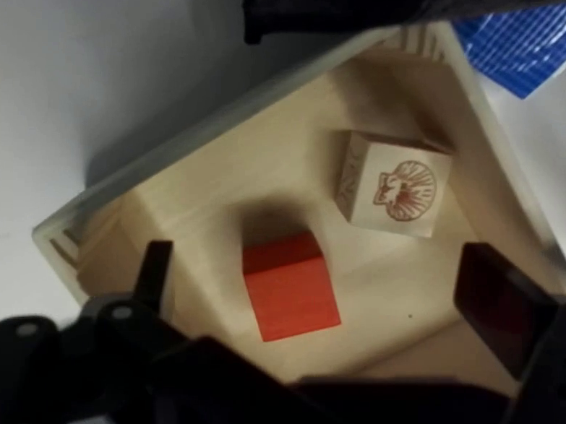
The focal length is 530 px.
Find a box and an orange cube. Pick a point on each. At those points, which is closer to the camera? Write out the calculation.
Box: at (230, 188), depth ≈ 21.3 cm
Orange cube: at (285, 269), depth ≈ 19.0 cm
Depths: 19.0 < 21.3
Answer: orange cube
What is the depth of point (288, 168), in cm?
21.1
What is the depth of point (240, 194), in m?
0.214
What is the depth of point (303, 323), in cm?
19.4
